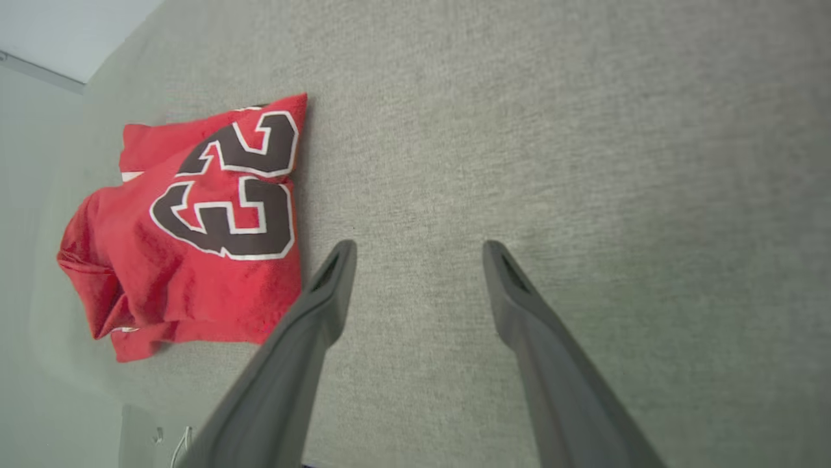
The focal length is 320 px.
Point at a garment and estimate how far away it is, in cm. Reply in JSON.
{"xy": [180, 257], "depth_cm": 18.7}
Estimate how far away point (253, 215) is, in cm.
15.9
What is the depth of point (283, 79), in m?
0.21
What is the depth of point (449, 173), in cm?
14.6
